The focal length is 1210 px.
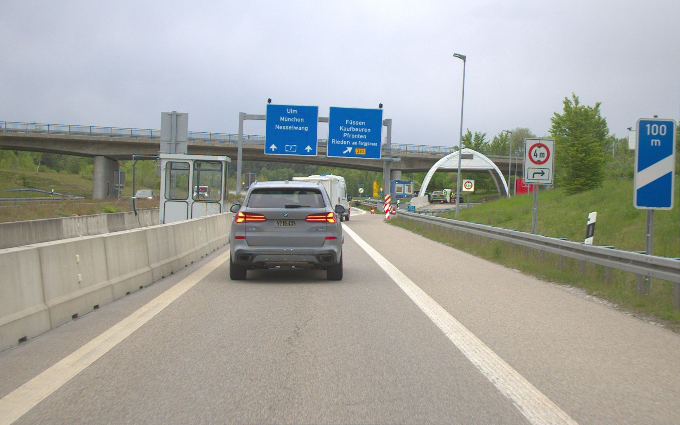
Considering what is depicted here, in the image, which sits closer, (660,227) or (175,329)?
(175,329)

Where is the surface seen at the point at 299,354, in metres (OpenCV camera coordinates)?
(-0.36, 1.38, 11.48)

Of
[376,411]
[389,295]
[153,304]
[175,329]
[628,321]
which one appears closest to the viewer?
[376,411]

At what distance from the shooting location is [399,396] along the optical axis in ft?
30.2

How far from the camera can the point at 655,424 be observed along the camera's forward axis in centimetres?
825

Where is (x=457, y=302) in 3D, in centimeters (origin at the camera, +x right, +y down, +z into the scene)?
(170, 134, 1733)

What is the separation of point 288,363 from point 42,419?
3207 mm

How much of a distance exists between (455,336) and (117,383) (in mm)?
4651

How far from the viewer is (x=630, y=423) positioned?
8.24 meters

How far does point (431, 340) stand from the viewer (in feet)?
42.0

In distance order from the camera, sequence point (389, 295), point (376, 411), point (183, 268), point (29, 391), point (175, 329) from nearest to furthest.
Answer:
point (376, 411) < point (29, 391) < point (175, 329) < point (389, 295) < point (183, 268)

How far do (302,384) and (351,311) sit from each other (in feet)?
20.0

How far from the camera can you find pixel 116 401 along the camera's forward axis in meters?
8.88

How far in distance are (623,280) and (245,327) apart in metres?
9.11

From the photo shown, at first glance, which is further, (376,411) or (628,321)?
(628,321)

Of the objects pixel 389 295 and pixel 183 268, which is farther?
pixel 183 268

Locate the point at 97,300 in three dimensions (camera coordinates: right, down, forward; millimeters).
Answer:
(-3006, 1142, 15159)

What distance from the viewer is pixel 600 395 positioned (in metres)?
9.42

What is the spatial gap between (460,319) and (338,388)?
5.59 meters

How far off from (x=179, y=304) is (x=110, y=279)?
38.2 inches

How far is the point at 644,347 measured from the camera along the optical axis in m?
12.4

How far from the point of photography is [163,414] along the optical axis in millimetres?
8311

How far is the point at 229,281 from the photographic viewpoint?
68.5ft
